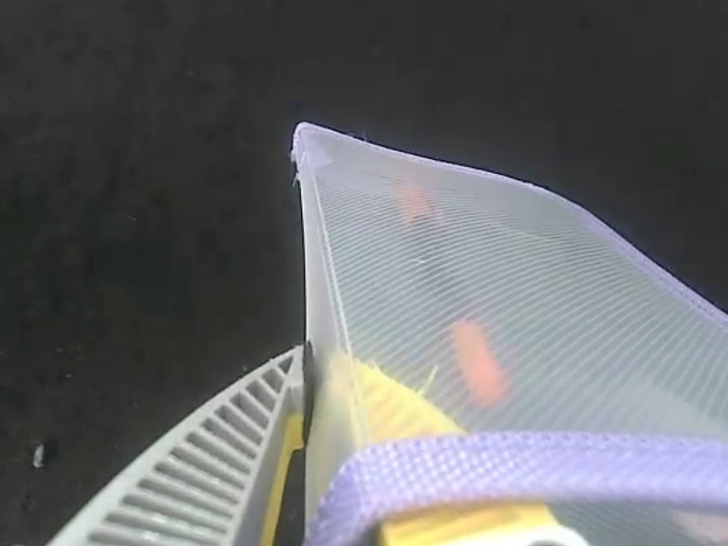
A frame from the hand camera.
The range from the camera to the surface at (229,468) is 9.6 cm.
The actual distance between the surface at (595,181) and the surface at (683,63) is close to 8.2 cm.
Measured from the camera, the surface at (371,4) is 29.3 cm away.
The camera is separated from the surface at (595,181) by 30.0 cm.
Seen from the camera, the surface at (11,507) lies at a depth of 23.8 cm.
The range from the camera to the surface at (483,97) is 29.6 cm.
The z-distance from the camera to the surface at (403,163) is 28.0 cm.
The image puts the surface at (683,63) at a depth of 31.5 cm.
